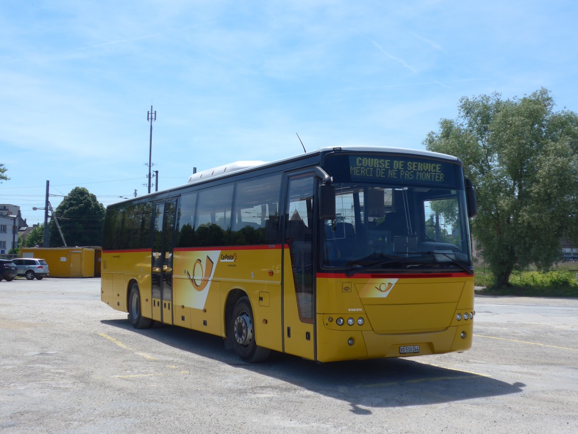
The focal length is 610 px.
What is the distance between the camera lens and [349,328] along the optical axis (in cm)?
793

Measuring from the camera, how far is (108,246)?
1731cm

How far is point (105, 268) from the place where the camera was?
17.5m

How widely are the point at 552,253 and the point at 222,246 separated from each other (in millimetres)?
28120

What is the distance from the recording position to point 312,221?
27.3 ft

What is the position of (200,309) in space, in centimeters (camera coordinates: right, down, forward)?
(-168, 175, 1165)

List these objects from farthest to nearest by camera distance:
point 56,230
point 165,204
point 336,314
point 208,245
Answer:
point 56,230 → point 165,204 → point 208,245 → point 336,314

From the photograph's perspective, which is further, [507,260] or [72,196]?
[72,196]

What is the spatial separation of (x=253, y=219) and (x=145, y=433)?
15.4 ft

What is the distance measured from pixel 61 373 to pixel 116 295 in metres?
7.87

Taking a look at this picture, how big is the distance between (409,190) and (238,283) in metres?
3.35

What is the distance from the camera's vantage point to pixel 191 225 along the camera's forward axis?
12281mm

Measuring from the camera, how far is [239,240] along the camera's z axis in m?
10.3

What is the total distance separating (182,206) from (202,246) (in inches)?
59.5

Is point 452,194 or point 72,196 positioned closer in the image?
point 452,194

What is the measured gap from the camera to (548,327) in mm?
15938

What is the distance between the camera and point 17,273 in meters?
48.0

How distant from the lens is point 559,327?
52.5 feet

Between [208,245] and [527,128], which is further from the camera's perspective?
[527,128]

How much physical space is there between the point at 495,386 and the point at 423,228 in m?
2.29

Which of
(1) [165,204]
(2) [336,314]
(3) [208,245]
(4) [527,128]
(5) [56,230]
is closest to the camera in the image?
(2) [336,314]

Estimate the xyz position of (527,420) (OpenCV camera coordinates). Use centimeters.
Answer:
(244, 208, 629)

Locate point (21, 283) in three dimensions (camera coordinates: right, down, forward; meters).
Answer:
(-18.56, 4.60, 42.69)
